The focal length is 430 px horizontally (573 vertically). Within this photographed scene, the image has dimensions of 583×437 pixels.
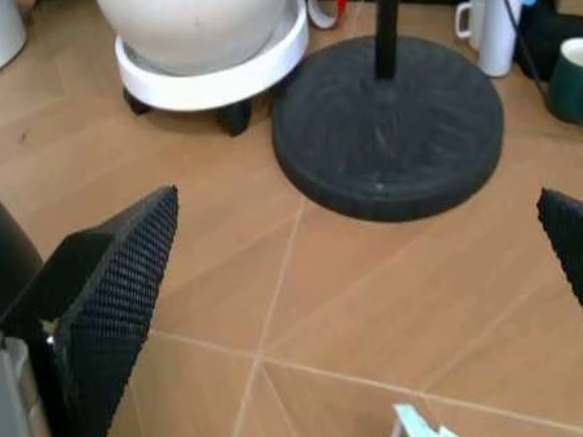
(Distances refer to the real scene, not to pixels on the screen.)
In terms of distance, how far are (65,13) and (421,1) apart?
1042mm

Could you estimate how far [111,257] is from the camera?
89mm

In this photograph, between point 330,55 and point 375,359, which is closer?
point 375,359

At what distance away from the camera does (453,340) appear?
1.755 ft

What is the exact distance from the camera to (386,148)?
0.677m

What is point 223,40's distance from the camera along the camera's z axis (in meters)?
0.735

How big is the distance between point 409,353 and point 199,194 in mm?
405

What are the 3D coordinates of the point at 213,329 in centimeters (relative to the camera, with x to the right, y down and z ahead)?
(-10.4, 11.2, 58.3)

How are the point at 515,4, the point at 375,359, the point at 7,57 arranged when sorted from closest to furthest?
1. the point at 375,359
2. the point at 515,4
3. the point at 7,57

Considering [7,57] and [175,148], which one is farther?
[7,57]

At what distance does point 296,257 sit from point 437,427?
0.261m

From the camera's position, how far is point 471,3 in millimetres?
873

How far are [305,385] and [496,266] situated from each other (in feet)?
0.977

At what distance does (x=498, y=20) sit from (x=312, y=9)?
17.84 inches

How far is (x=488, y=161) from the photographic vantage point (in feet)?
2.180

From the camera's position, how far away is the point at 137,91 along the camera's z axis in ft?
2.651

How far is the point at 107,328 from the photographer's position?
8.7 centimetres

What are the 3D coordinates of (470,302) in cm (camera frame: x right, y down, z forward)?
(24.1, 8.4, 56.3)

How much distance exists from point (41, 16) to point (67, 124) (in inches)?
21.42

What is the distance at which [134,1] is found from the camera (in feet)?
2.276

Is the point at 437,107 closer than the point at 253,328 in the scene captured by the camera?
No

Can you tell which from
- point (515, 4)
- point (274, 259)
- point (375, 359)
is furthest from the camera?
point (515, 4)

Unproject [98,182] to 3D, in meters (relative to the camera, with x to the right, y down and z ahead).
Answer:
(-0.353, -0.050, 0.790)
